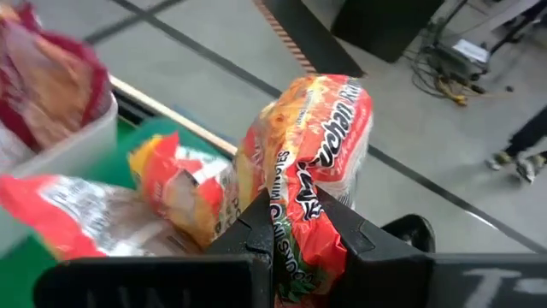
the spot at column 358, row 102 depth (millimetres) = 112
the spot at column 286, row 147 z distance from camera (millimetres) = 92
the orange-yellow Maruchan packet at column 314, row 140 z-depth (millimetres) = 95
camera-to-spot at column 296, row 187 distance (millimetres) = 85
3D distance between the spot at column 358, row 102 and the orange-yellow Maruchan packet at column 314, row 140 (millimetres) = 31
